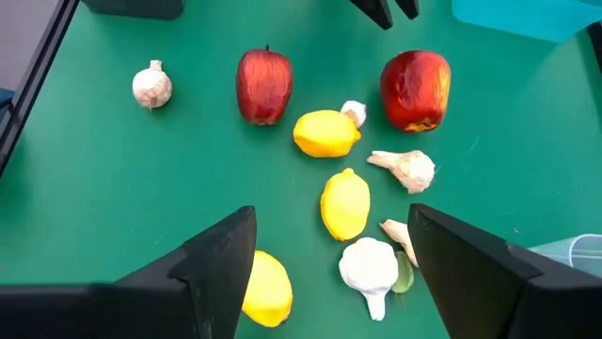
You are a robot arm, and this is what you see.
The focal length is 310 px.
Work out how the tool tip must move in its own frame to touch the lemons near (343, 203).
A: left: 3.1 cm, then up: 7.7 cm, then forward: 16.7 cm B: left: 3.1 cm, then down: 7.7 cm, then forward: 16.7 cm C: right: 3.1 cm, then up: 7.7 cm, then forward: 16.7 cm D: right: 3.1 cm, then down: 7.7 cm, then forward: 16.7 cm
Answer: D
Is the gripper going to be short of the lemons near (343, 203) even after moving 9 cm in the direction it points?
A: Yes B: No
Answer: A
